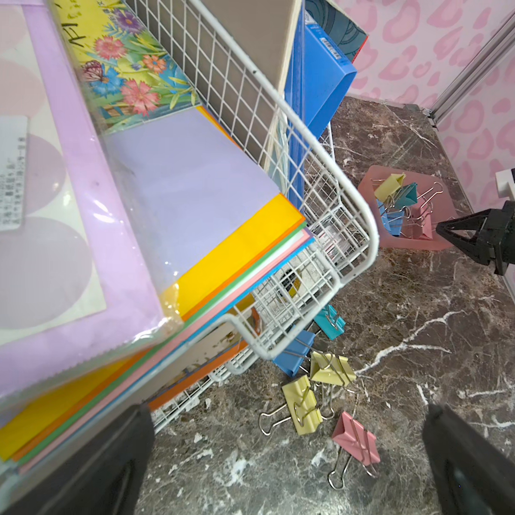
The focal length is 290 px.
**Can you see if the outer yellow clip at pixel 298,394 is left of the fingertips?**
no

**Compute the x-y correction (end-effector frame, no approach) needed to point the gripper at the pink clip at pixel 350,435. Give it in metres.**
0.070 m right, 0.225 m down

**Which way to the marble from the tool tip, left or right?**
right

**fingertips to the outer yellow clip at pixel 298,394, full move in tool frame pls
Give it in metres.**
0.012 m right, 0.181 m down, 0.156 m forward

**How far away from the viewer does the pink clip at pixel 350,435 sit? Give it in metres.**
0.322 m

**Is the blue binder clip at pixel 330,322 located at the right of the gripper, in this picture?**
yes

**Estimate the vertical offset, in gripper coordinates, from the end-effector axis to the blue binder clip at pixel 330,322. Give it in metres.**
0.137 m down

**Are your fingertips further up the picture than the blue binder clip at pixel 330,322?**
no

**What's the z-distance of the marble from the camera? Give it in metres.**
0.444 m

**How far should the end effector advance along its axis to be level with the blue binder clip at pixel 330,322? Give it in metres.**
0.216 m

